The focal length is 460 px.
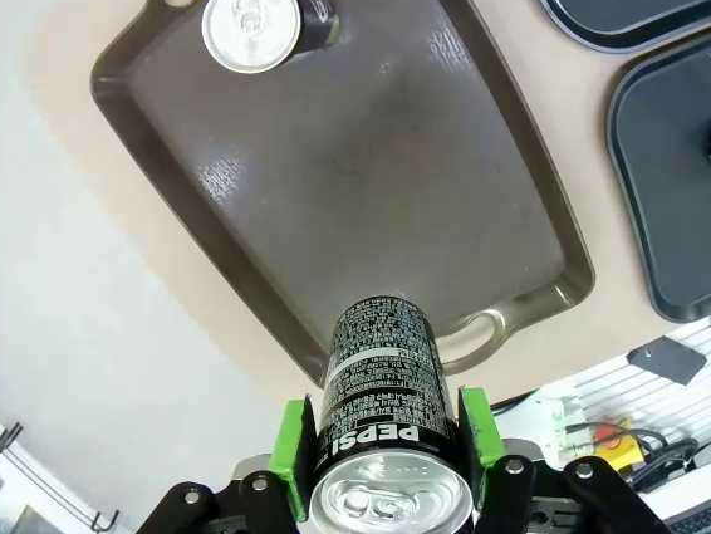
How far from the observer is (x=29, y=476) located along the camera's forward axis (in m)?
2.805

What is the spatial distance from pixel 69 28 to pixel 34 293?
6.226ft

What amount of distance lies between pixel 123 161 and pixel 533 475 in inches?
16.19

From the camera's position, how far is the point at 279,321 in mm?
426

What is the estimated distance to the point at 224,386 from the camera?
1.892 metres

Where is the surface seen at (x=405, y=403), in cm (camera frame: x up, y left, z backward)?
(-4.1, -1.5, -13.0)

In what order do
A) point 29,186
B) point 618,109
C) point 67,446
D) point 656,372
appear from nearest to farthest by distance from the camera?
1. point 618,109
2. point 656,372
3. point 29,186
4. point 67,446

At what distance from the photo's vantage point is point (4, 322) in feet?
6.252

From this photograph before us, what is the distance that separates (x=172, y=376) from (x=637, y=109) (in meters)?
1.997

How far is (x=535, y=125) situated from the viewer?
0.960 feet

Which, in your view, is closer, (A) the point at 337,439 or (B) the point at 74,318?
(A) the point at 337,439

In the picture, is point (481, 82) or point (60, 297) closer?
point (481, 82)

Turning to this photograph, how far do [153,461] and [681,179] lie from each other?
2.863m

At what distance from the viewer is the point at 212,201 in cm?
38.3

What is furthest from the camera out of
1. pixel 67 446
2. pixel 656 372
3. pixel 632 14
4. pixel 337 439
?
pixel 67 446

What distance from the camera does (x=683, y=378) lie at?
578 mm

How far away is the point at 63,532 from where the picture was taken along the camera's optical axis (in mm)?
2838

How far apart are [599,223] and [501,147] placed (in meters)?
0.110

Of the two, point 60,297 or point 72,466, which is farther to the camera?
point 72,466

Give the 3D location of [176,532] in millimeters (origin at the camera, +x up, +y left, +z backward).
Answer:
(-59, 41, -85)

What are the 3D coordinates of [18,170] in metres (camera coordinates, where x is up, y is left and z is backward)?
(0.385, 1.314, -1.399)

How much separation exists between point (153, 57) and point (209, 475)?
2601 millimetres

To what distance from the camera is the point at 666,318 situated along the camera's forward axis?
367 mm
